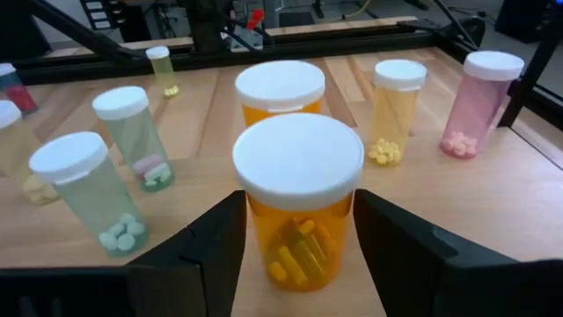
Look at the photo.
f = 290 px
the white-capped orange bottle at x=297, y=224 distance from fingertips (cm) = 1.6
